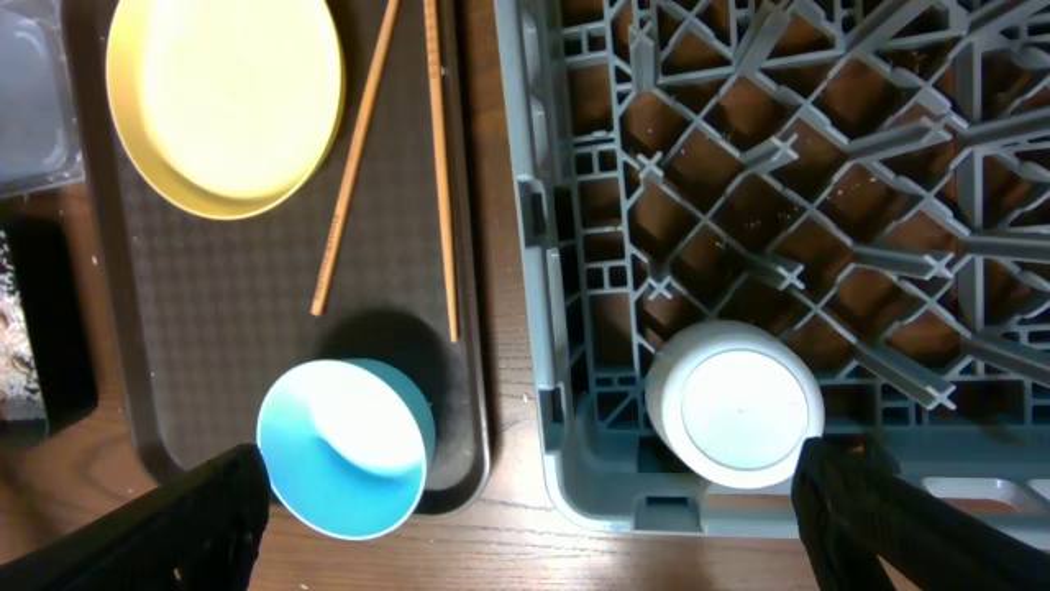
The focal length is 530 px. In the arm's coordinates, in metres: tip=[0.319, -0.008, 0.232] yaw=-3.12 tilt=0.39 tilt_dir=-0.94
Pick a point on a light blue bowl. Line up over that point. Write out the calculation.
Light blue bowl: pixel (348, 470)
Going straight down, the gripper lands at: (611, 310)
Error right in the picture ≈ -0.181 m
Error up in the picture ≈ -0.122 m
Picture right, in the arm's axes = (cos(yaw), sin(yaw)) = (cos(-3.12), sin(-3.12)) = (-1.000, -0.022)
Picture up, in the arm's axes = (-sin(yaw), cos(yaw)) = (0.022, -1.000)
Move = error right × picture right + error up × picture up = -0.181 × (-1.000, -0.022) + (-0.122) × (0.022, -1.000) = (0.178, 0.126) m
New position = tip + move = (0.319, -0.008) + (0.178, 0.126) = (0.497, 0.118) m
Distance to move = √(0.178² + 0.126²) = 0.218 m
Already lined up (within 0.02 m)? 0.218 ≥ 0.02, so no
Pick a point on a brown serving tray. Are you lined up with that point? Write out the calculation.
Brown serving tray: pixel (209, 279)
Going straight down, the gripper lands at: (611, 310)
Error right in the picture ≈ -0.297 m
Error up in the picture ≈ 0.009 m
Picture right, in the arm's axes = (cos(yaw), sin(yaw)) = (cos(-3.12), sin(-3.12)) = (-1.000, -0.022)
Picture up, in the arm's axes = (-sin(yaw), cos(yaw)) = (0.022, -1.000)
Move = error right × picture right + error up × picture up = -0.297 × (-1.000, -0.022) + 0.009 × (0.022, -1.000) = (0.297, -0.002) m
New position = tip + move = (0.319, -0.008) + (0.297, -0.002) = (0.616, -0.010) m
Distance to move = √(0.297² + (-0.002)²) = 0.297 m
Lined up (within 0.02 m)? 0.297 ≥ 0.02, so no
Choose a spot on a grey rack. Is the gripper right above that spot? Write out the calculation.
Grey rack: pixel (778, 153)
Going straight down, the gripper lands at: (611, 310)
Error right in the picture ≈ 0.072 m
Error up in the picture ≈ 0.079 m
Picture right, in the arm's axes = (cos(yaw), sin(yaw)) = (cos(-3.12), sin(-3.12)) = (-1.000, -0.022)
Picture up, in the arm's axes = (-sin(yaw), cos(yaw)) = (0.022, -1.000)
Move = error right × picture right + error up × picture up = 0.072 × (-1.000, -0.022) + 0.079 × (0.022, -1.000) = (-0.070, -0.081) m
New position = tip + move = (0.319, -0.008) + (-0.070, -0.081) = (0.249, -0.089) m
Distance to move = √((-0.070)² + (-0.081)²) = 0.107 m
Lined up (within 0.02 m)? 0.107 ≥ 0.02, so no
